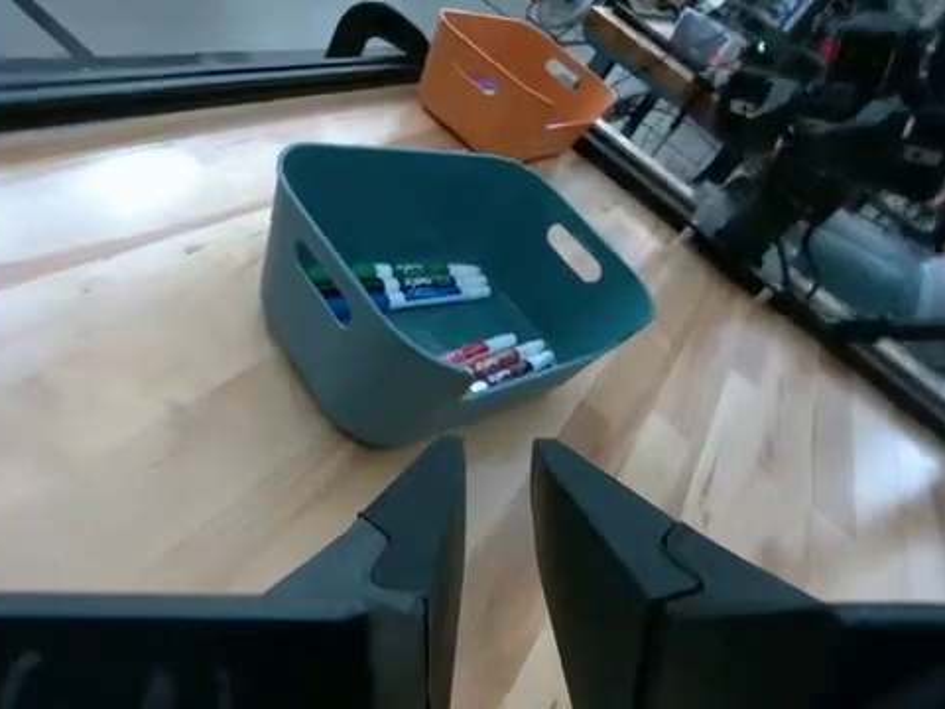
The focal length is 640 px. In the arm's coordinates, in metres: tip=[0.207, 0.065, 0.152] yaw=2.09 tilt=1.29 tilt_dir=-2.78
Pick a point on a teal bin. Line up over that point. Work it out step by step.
Teal bin: pixel (382, 205)
Where the gripper would land: below the image
Gap right in the image ≈ -0.007 m
Gap up in the image ≈ 0.270 m
Image right, in the arm's axes = (cos(yaw), sin(yaw)) = (cos(2.09), sin(2.09)) = (-0.496, 0.868)
Image up, in the arm's axes = (-sin(yaw), cos(yaw)) = (-0.868, -0.496)
Move = gap right × image right + gap up × image up = -0.007 × (-0.496, 0.868) + 0.270 × (-0.868, -0.496) = (-0.231, -0.140) m
Goal = tip + move = (0.207, 0.065) + (-0.231, -0.140) = (-0.024, -0.075) m
Length of the move = √((-0.231)² + (-0.140)²) = 0.270 m
Lined up already (within 0.02 m)? 0.270 ≥ 0.02, so no
